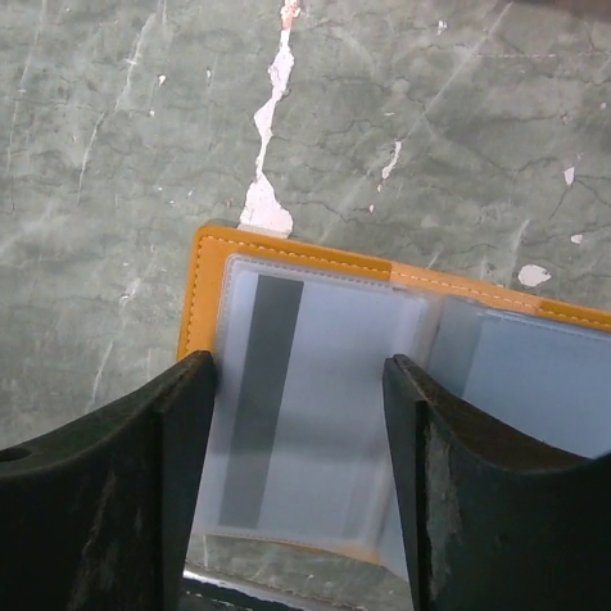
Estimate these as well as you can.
1. Please determine the vector pointing from the gripper's fingertips to the dark rectangle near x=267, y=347, with components in cm along the camera axes (x right, y down, z forward).
-1.2, -0.4, 0.4
